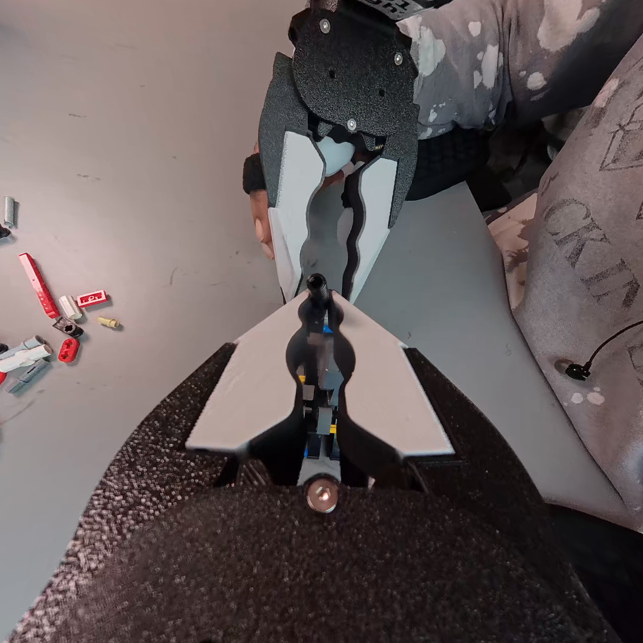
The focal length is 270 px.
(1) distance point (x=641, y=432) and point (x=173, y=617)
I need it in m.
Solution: Around 0.286 meters
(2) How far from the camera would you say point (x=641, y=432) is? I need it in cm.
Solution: Around 18.7 centimeters
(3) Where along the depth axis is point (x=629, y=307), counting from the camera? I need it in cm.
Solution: Around 19.1 centimeters
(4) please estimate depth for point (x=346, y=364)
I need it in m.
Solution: Around 0.104 meters
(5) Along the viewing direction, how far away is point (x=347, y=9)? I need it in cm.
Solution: Around 13.6 centimeters
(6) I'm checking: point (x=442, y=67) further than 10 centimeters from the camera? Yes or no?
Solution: Yes
